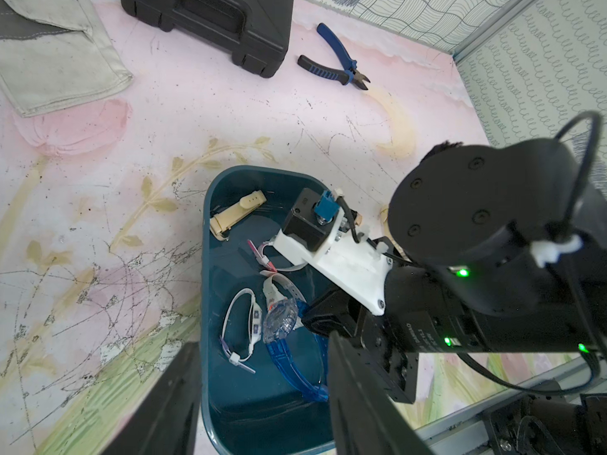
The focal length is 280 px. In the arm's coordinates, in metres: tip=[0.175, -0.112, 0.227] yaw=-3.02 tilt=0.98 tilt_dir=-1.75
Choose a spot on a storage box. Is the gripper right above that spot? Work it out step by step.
Storage box: at (252, 413)
Where the gripper would land: (178, 347)
Gap right in the picture ≈ 0.077 m
Gap up in the picture ≈ -0.056 m
Picture right, in the arm's axes = (cos(yaw), sin(yaw)) = (cos(-3.02), sin(-3.02)) = (-0.993, -0.121)
Picture up, in the arm's axes = (-sin(yaw), cos(yaw)) = (0.121, -0.993)
Move = gap right × picture right + gap up × picture up = 0.077 × (-0.993, -0.121) + (-0.056) × (0.121, -0.993) = (-0.083, 0.046) m
Goal = tip + move = (0.175, -0.112) + (-0.083, 0.046) = (0.092, -0.066) m
Length of the move = √((-0.083)² + 0.046²) = 0.095 m
Lined up (within 0.02 m)? 0.095 ≥ 0.02, so no
